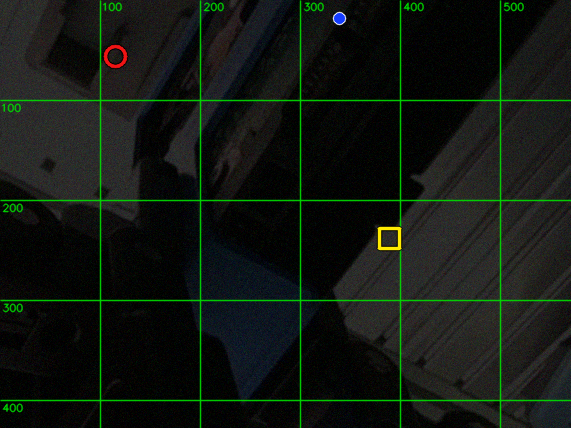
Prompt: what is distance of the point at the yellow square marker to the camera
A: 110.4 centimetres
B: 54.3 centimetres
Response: B

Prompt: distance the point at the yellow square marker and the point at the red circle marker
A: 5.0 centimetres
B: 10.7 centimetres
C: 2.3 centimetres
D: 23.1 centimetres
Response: D

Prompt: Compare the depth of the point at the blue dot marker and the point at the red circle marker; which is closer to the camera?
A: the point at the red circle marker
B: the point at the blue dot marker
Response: B

